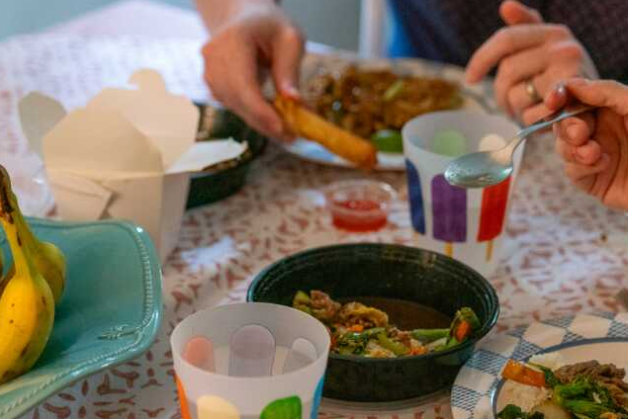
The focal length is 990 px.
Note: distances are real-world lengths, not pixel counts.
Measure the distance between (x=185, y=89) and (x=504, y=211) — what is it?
0.67 m

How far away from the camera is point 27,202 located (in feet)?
4.08

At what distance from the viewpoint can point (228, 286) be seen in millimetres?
1093

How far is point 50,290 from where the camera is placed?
0.87 meters

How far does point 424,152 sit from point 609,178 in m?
0.21

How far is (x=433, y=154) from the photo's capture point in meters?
1.04

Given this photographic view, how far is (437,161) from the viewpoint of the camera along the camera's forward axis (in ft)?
3.40

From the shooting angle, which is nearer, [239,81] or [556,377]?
[556,377]

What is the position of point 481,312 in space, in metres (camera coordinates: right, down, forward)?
(0.16, 0.10, 0.91)

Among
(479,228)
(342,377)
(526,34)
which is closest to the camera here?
(342,377)

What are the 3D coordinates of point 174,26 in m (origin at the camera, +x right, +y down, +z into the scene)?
(-0.26, -0.35, 1.92)

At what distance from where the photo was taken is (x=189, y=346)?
2.35ft

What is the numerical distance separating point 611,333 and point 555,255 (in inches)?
8.8

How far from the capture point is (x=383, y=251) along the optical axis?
3.28 ft

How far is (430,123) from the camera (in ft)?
3.69

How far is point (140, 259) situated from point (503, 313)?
15.0 inches

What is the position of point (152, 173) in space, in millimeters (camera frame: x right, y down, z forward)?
(-168, -37, 1055)

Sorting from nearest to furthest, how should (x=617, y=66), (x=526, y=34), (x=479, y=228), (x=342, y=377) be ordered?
1. (x=342, y=377)
2. (x=479, y=228)
3. (x=526, y=34)
4. (x=617, y=66)

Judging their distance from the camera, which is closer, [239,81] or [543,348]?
[543,348]

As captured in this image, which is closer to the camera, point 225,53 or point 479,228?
point 479,228

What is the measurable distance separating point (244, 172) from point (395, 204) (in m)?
0.20

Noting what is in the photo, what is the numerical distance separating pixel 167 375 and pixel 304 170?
1.67ft

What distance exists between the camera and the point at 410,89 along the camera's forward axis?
147 cm
